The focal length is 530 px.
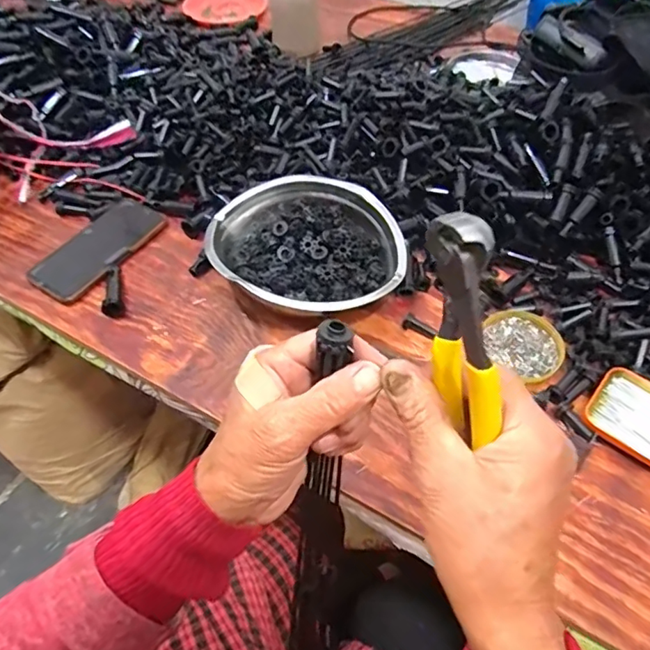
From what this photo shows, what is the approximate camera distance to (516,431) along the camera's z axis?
23.1 cm

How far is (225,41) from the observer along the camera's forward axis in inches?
38.59

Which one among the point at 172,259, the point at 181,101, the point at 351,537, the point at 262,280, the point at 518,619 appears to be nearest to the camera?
the point at 518,619

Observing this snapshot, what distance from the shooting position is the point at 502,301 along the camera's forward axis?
0.577 m

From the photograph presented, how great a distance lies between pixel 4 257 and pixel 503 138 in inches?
25.40

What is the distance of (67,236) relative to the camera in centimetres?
68.7

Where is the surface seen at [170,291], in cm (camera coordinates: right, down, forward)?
(-18.0, -3.8, 61.5)

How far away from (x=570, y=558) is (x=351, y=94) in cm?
62.8

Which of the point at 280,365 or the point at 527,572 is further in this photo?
the point at 280,365

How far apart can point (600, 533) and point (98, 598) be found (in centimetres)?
38.6

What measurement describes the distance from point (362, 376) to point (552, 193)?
0.458 m

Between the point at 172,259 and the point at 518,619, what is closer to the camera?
the point at 518,619

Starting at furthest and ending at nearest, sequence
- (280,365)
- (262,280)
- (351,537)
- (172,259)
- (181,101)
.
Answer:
(351,537) → (181,101) → (172,259) → (262,280) → (280,365)

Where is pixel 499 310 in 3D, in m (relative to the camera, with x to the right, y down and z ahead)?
(0.191, -0.016, 0.578)

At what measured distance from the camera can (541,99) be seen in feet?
2.185

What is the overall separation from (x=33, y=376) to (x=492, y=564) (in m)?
1.025

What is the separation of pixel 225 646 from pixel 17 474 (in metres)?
1.024

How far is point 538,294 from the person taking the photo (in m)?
0.590

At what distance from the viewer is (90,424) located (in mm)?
1145

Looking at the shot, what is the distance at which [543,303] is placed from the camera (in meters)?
0.577

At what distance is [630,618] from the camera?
0.404 meters

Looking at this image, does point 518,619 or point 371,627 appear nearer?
point 518,619

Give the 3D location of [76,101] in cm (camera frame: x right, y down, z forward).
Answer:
(-36.6, -32.9, 78.0)
